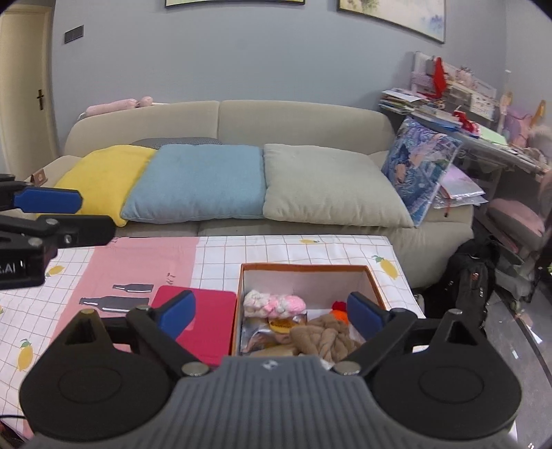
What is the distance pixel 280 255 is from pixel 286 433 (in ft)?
1.840

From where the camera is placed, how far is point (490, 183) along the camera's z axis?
1.368 metres

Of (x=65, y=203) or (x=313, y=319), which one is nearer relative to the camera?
(x=65, y=203)

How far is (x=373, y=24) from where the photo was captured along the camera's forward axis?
1.059m

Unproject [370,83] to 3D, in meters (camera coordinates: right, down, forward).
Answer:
(0.588, -0.901, 1.286)

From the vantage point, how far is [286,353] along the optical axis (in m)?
0.311

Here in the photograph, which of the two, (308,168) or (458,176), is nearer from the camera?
(308,168)

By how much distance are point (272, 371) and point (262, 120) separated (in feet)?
4.256

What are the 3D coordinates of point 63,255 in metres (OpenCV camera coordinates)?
(-0.580, 0.060, 0.544)

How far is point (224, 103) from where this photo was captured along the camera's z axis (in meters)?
1.206

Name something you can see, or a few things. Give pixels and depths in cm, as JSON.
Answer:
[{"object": "cluttered desk", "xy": [483, 137], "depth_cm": 87.9}, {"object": "beige pillow", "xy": [324, 182], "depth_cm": 70.4}, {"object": "red lid", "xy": [207, 321], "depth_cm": 30.8}, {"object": "beige sofa", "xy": [303, 119], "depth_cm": 122.1}, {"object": "patterned cushion", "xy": [419, 167], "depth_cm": 75.6}, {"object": "pink-and-white yarn skein", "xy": [274, 303], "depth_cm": 37.0}]

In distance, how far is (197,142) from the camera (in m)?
0.992

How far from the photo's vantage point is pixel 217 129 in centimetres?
119.6

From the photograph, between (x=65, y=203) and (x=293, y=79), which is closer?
(x=65, y=203)

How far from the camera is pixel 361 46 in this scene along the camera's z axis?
1.153m

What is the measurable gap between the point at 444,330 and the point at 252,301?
32.3 cm

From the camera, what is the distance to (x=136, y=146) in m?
0.902

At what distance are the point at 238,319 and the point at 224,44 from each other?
1.406 metres
